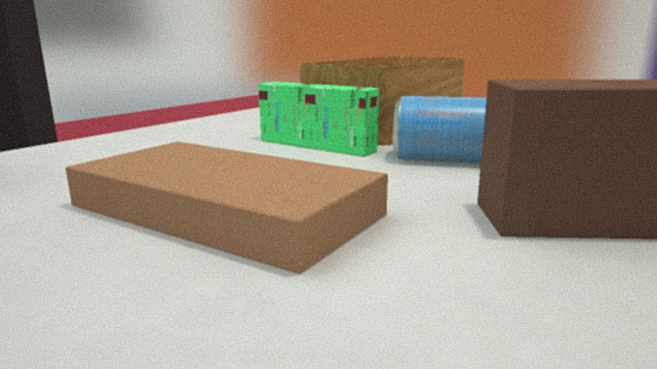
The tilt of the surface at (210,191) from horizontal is 0°.
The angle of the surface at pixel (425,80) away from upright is 0°.
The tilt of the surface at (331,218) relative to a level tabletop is 90°.
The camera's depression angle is 17°.
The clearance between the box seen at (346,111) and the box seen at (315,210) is 12.0 centimetres.
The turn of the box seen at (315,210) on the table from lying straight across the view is 32°.
